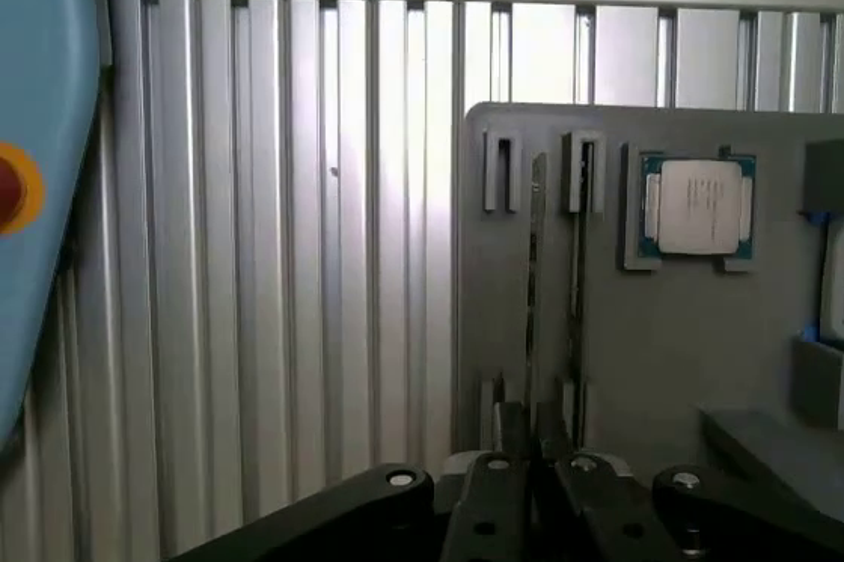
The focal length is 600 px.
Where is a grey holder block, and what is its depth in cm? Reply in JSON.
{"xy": [822, 366], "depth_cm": 26.4}
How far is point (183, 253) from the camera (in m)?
0.277
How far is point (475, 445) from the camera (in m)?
0.287
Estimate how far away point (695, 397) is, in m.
0.287
